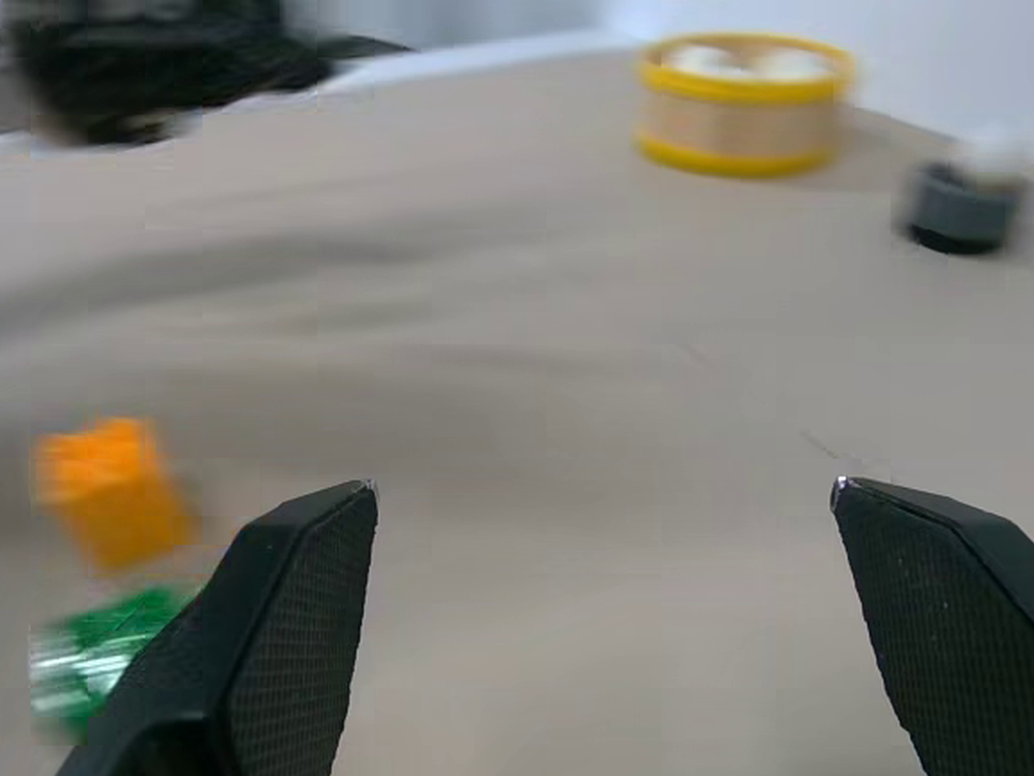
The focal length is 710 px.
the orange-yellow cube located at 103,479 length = 0.047 metres
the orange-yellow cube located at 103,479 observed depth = 0.219 metres
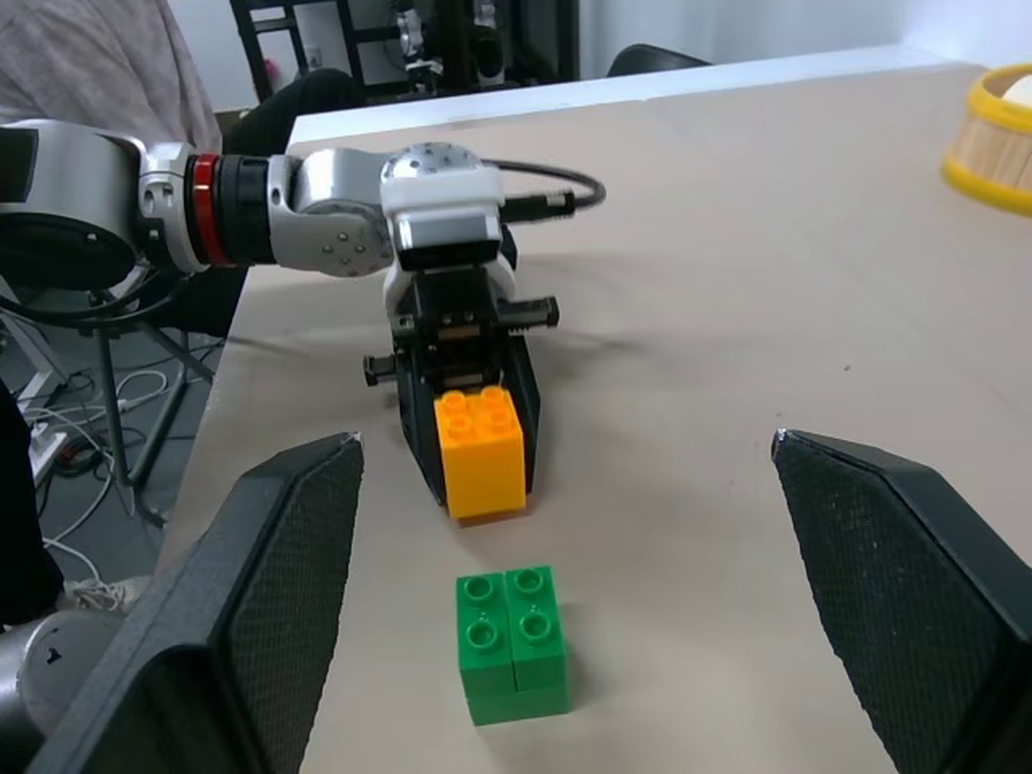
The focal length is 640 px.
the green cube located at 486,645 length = 0.036 metres
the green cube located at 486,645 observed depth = 0.193 metres
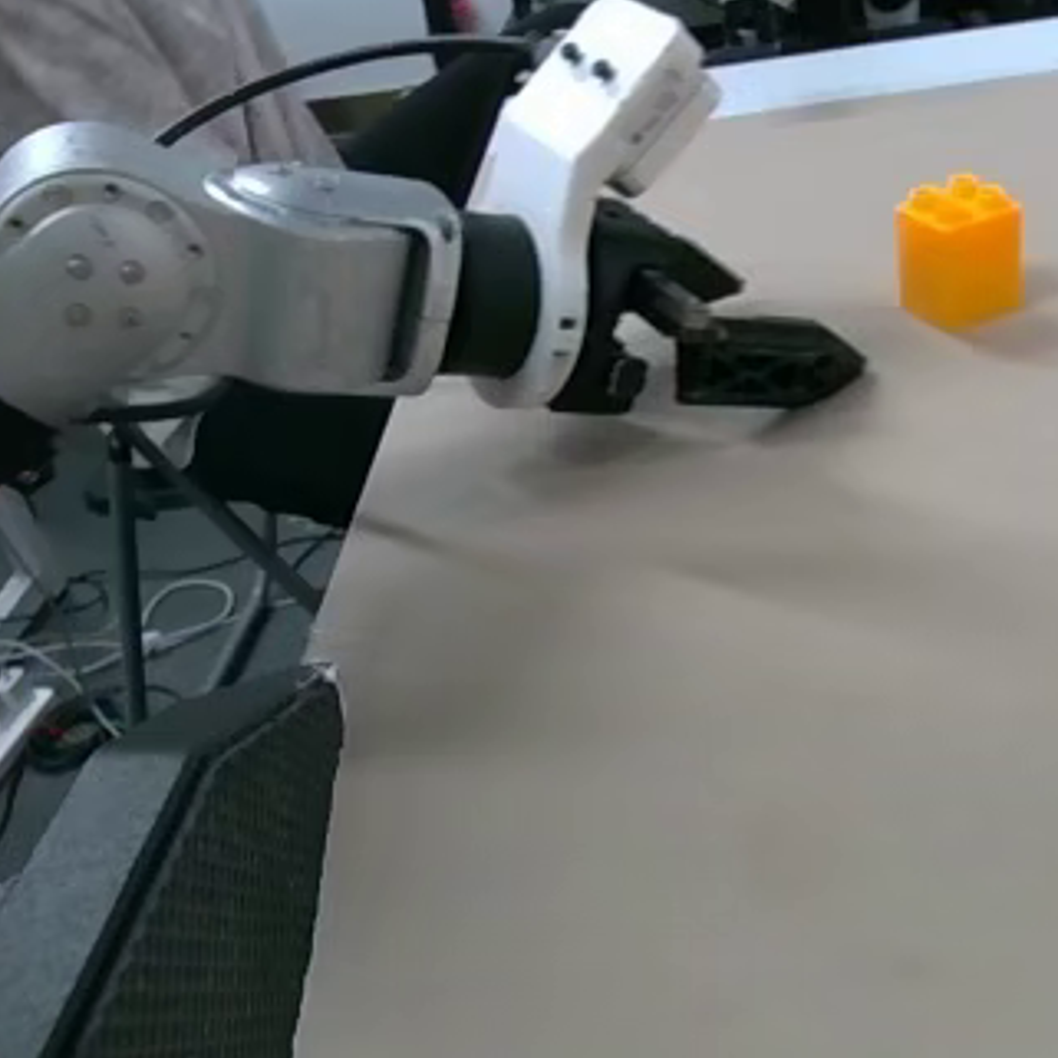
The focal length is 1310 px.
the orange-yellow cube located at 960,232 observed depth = 0.475 metres
